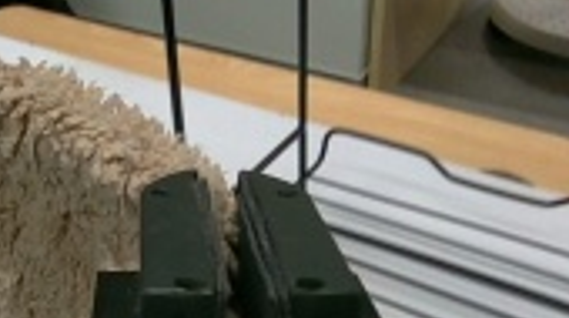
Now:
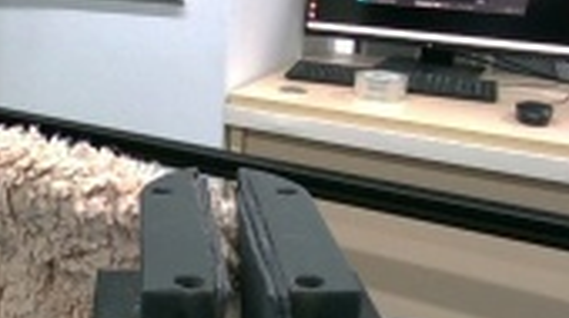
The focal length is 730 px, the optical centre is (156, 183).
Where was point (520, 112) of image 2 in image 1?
out of view
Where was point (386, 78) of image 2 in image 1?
out of view
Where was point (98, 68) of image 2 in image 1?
out of view
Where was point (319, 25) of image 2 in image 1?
out of view
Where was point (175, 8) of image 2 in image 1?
out of view
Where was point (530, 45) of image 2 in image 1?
out of view
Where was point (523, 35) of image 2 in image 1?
out of view
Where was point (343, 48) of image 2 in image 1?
out of view
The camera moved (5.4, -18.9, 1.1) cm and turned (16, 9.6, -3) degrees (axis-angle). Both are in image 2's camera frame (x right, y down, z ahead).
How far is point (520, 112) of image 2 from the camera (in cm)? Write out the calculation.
Match in image 1: out of view, so can't triangulate
Estimated depth ≈ 132.9 cm
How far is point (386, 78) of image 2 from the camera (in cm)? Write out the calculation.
Match in image 1: out of view, so can't triangulate
Estimated depth ≈ 145.2 cm
